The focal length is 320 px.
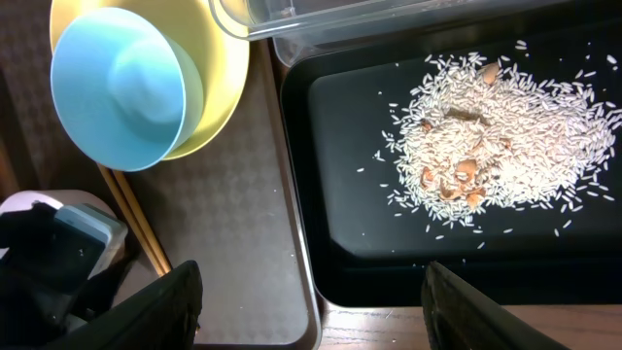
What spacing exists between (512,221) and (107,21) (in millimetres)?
348

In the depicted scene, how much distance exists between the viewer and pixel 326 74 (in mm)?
247

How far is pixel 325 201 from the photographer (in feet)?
0.889

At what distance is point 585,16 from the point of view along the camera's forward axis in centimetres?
20.2

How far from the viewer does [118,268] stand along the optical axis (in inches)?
11.12

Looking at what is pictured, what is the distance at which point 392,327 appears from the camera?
0.942 feet

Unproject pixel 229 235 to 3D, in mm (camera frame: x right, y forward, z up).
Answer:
(-75, 301, -59)

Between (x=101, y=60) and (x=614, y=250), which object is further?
(x=101, y=60)

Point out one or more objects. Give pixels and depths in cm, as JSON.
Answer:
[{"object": "rice", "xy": [496, 136], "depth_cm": 22.5}]

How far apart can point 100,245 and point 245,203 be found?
0.115m

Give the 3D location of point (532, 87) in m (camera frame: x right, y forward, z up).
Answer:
(0.157, 0.219, 0.061)

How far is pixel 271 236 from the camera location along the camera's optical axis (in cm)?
29.1

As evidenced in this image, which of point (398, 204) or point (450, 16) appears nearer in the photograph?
point (450, 16)

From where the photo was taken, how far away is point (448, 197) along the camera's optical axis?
0.799 ft

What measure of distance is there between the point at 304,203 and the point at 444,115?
0.124 m

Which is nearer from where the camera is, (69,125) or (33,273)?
(33,273)

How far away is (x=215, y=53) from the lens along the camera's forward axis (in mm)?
261

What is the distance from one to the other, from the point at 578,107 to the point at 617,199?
0.073 m
